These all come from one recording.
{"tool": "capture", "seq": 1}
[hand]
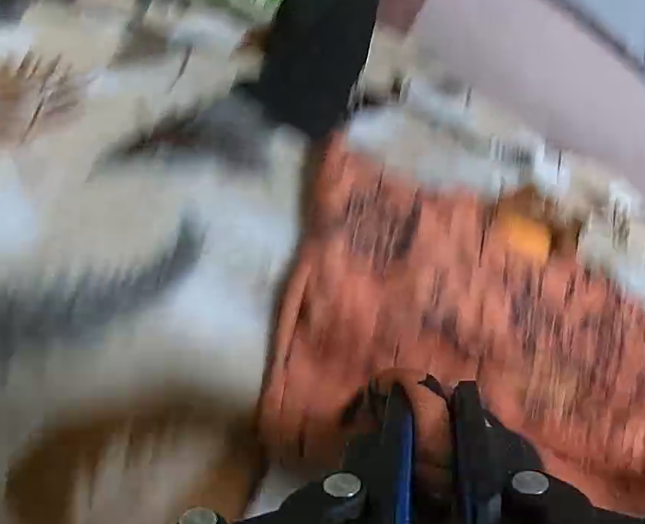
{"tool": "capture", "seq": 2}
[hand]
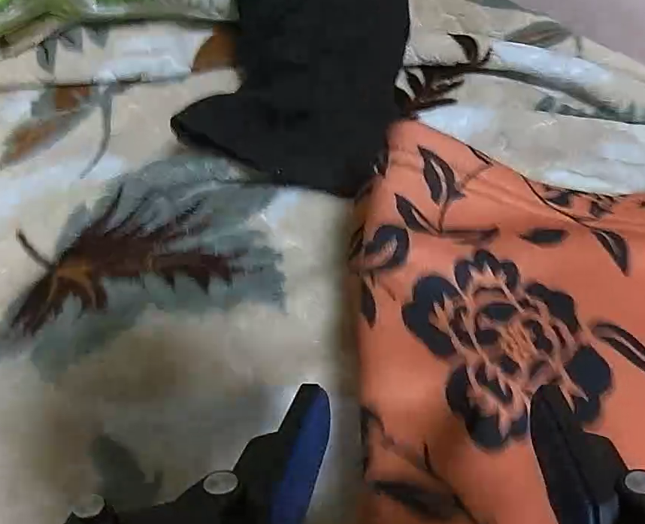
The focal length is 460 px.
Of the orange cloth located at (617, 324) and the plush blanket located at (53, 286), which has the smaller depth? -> orange cloth
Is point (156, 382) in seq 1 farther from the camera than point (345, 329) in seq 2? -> Yes.
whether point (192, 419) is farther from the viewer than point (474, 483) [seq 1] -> Yes.
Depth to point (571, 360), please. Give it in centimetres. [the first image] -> 36.9
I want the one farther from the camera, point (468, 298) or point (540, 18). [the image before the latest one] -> point (540, 18)
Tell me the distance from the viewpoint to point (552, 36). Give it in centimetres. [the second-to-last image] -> 55.9
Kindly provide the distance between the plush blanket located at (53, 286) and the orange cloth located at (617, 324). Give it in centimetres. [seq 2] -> 24.4
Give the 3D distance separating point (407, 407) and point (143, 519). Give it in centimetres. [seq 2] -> 9.0
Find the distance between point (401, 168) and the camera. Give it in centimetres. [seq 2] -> 18.6
